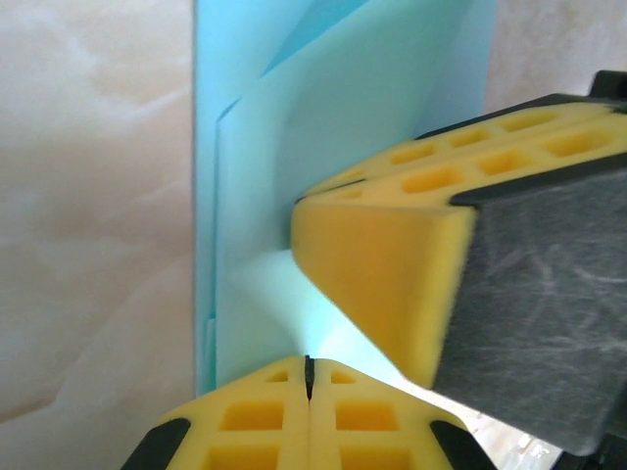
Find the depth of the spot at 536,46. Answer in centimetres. 13.8 centimetres
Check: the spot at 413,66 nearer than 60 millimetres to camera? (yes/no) no
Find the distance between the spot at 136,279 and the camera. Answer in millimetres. 71 millimetres
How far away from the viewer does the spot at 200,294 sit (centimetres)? 8.0 centimetres
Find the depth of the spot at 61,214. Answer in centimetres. 6.1 centimetres
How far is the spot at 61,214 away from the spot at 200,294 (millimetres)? 30 millimetres
